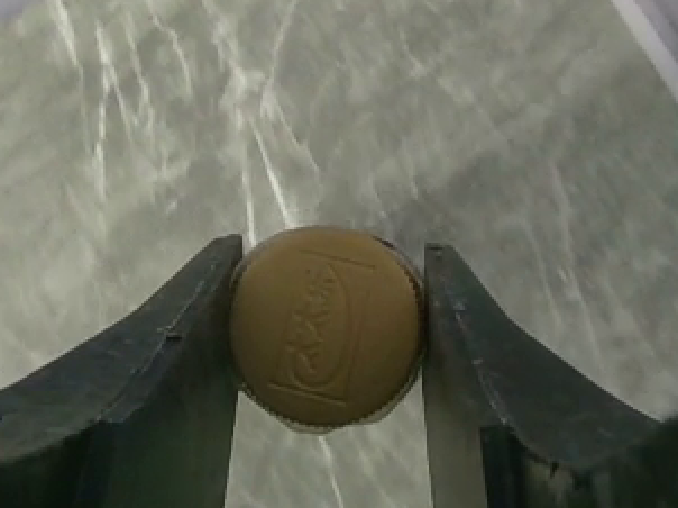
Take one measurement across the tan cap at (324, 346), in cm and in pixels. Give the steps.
Physical size ≈ 2.8 cm
Endpoints: (320, 428), (332, 229)
Size in pixels = √((332 - 320)² + (428 - 229)²) = 199 px
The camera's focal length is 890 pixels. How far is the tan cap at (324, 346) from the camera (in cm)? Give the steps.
Depth = focal length × physical size / size in pixels = 890 × 2.8 / 199 = 12.5 cm
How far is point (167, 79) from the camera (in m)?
0.296
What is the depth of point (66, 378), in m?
0.087
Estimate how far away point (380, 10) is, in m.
0.300
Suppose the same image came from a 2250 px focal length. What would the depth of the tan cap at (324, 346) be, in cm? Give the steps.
Depth = focal length × physical size / size in pixels = 2250 × 2.8 / 199 = 31.7 cm
